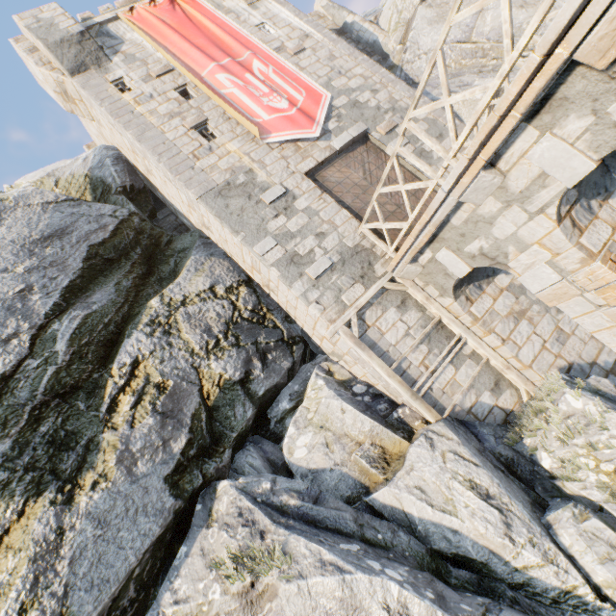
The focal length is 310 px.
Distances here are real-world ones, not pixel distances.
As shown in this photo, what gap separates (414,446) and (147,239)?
33.1 feet

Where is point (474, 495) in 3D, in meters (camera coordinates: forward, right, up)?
(5.35, 2.90, -3.25)

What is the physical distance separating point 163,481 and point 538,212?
27.6ft

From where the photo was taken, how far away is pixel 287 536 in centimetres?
524

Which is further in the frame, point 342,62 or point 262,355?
point 342,62

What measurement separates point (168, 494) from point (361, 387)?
511 centimetres

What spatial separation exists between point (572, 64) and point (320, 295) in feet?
19.1

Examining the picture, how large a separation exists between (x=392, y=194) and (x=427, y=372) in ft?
18.7

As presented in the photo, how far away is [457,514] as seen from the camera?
5.25m

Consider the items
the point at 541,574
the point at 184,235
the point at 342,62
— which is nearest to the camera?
the point at 541,574

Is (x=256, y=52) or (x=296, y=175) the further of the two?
(x=256, y=52)

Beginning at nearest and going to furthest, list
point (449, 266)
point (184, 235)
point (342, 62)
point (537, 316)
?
point (449, 266)
point (537, 316)
point (184, 235)
point (342, 62)

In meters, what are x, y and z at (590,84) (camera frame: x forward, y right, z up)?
(3.56, 3.27, 2.59)

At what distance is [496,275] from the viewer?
8.09 meters

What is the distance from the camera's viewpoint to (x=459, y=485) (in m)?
5.50

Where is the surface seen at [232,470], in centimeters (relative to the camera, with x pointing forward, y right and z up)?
(725, -178, -382)

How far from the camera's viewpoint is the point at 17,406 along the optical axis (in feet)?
20.6

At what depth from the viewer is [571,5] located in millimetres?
3102

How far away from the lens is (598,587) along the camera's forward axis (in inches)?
181

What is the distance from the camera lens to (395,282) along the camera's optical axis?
8.40m

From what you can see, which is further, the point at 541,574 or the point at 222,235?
the point at 222,235

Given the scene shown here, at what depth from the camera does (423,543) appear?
5445 mm

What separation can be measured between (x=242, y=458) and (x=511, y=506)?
5.50m
